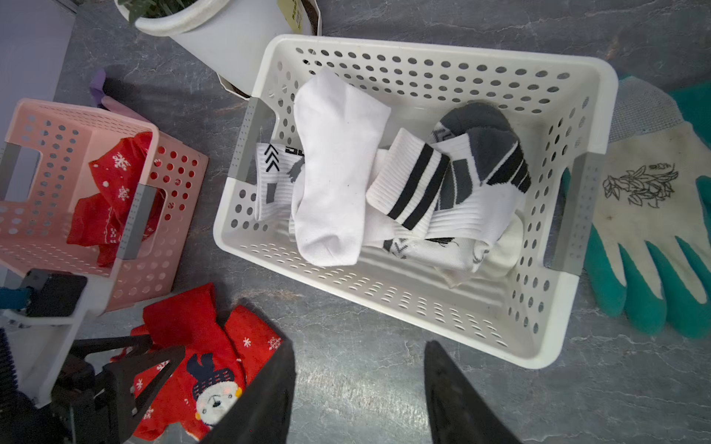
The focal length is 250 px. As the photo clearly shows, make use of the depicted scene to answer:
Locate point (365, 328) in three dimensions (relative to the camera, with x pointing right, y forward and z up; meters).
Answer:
(0.009, 0.276, -0.116)

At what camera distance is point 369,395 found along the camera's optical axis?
26.6cm

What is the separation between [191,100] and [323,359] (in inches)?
15.52

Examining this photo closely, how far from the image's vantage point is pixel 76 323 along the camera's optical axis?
0.646 feet

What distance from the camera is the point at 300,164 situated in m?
0.29

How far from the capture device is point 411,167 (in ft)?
0.70

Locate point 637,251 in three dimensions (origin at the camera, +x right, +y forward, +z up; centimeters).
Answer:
(23.0, 20.4, -2.7)

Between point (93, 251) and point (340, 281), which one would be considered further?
point (93, 251)

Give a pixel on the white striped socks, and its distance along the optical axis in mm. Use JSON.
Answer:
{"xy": [410, 181], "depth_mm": 212}

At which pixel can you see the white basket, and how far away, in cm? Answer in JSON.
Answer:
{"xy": [423, 307], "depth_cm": 21.6}

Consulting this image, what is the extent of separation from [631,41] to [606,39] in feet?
0.07

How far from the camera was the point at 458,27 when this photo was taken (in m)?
0.29

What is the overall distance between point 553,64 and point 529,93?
0.03 meters

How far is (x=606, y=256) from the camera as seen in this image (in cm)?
21.0

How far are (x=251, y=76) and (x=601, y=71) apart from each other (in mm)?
326

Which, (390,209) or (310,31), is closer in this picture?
(390,209)

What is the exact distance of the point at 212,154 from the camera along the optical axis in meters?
0.36

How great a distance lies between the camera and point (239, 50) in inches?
9.99

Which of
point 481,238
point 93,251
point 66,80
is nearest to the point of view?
point 481,238
